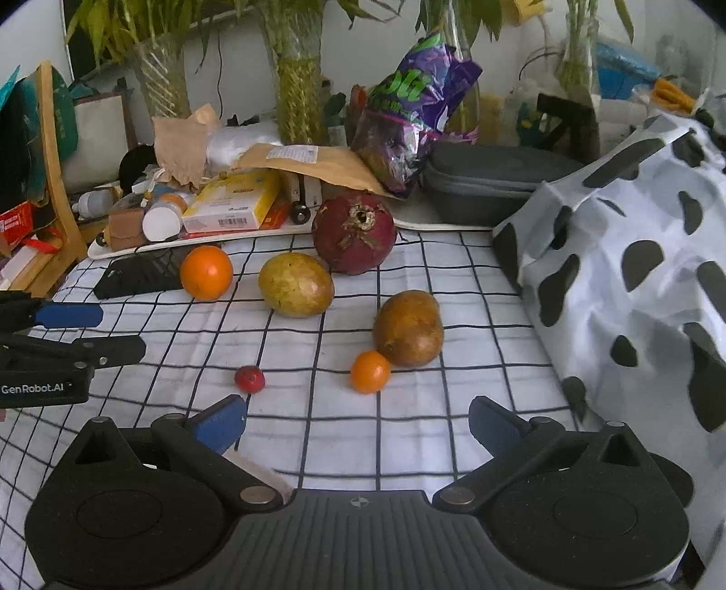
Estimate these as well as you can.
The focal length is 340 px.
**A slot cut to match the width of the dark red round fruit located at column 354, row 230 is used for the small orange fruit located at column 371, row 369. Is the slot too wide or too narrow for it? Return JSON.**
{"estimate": "too wide"}

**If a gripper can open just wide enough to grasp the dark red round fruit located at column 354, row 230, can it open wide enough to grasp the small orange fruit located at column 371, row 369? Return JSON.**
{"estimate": "yes"}

